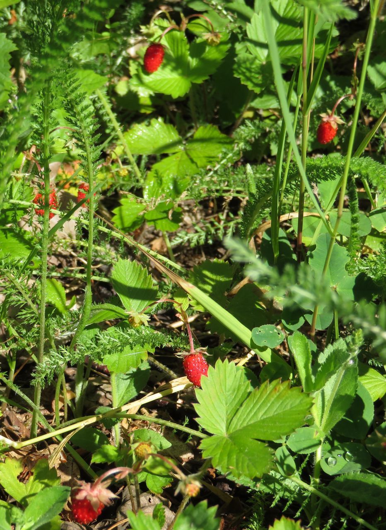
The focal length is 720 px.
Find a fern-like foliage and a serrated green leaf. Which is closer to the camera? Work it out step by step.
Fern-like foliage: pixel (106, 348), depth: about 29.5 cm
Serrated green leaf: pixel (245, 418), depth: about 26.6 cm
Compare the depths: 26.6 < 29.5
Closer: serrated green leaf
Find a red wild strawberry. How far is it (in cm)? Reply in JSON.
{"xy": [89, 501], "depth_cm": 25.4}
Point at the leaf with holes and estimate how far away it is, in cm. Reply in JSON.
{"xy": [267, 336], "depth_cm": 29.1}
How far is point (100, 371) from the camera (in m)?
0.351
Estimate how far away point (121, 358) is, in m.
0.300
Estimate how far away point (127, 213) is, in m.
0.388
